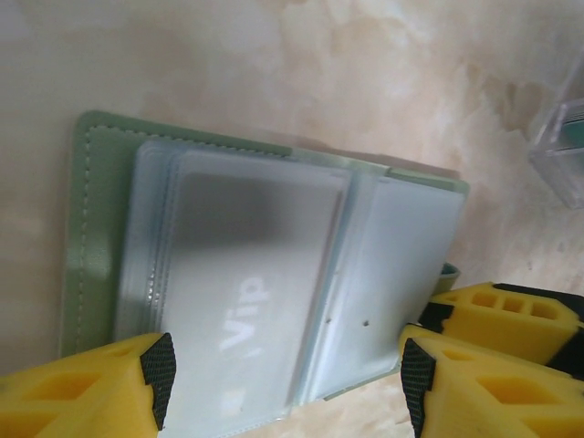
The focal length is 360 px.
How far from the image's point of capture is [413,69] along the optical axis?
132 millimetres

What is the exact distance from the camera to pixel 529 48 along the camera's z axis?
170 millimetres

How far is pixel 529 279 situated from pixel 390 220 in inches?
7.75

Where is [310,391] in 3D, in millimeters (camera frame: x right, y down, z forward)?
(10, 70, 149)

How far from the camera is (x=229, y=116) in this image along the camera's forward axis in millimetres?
98

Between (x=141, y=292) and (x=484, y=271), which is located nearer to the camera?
(x=141, y=292)

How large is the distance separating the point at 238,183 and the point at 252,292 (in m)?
0.035

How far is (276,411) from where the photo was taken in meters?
0.142

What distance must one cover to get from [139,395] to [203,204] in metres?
0.046

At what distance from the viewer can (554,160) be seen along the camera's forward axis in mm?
217

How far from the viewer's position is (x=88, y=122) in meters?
0.080

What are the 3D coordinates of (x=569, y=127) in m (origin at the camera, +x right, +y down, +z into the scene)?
(0.161, -0.054, 0.201)

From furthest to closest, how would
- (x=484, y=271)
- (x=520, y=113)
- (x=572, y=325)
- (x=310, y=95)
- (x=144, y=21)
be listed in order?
(x=484, y=271), (x=520, y=113), (x=572, y=325), (x=310, y=95), (x=144, y=21)

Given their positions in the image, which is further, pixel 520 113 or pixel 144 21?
pixel 520 113

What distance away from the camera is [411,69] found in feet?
0.430

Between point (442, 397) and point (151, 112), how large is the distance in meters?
0.091

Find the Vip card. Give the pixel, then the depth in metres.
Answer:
[246,274], 0.109 metres

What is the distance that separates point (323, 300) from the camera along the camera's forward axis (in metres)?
0.132
